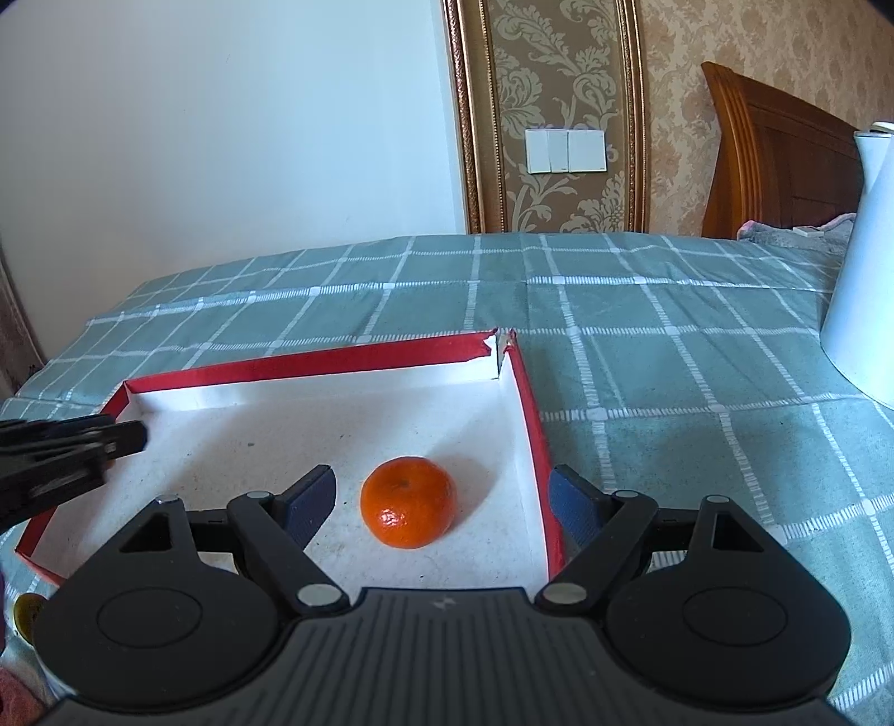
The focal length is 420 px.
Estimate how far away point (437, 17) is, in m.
0.570
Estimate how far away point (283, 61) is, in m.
0.605
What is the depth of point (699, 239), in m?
0.511
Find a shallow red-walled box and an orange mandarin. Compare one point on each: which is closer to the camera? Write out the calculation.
Shallow red-walled box: pixel (313, 366), depth ≈ 28.1 cm
Orange mandarin: pixel (408, 500), depth ≈ 17.5 cm
Comparison: 17.5 < 28.1
Answer: orange mandarin
